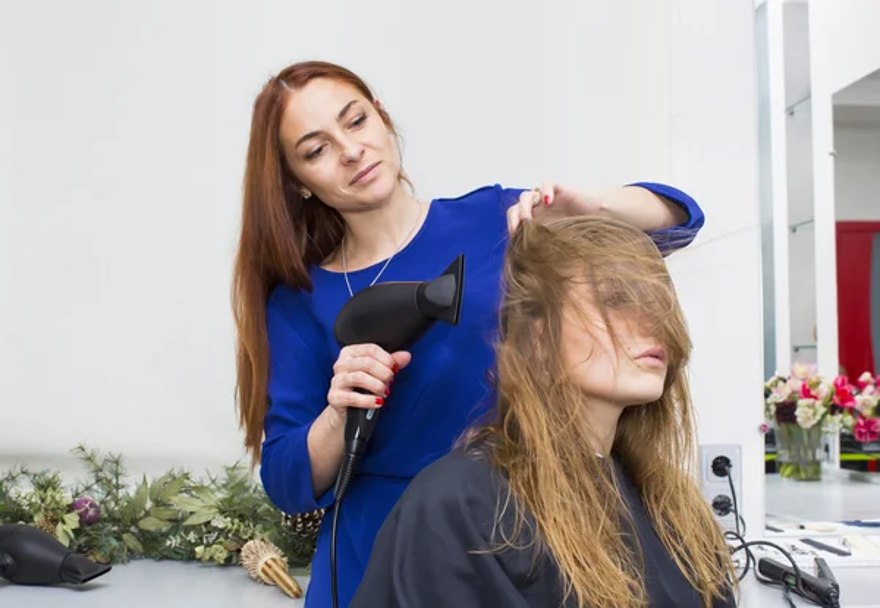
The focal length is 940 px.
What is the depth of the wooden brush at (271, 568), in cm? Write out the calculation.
Opposite edges: (241, 549), (302, 591)
Physical size parallel to the image plane: about 15.4 cm
Size in pixels = sqrt((302 - 241)^2 + (591 - 549)^2) = 74 px
Depth = focal length * physical size / size in pixels = 940 * 15.4 / 74 = 195.6 cm
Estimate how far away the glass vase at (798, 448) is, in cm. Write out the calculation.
Opposite edges: (795, 423), (795, 480)
Physical size parallel to the image plane: about 14.1 cm
Size in pixels = 480 - 423 = 57 px
Depth = focal length * physical size / size in pixels = 940 * 14.1 / 57 = 232.5 cm
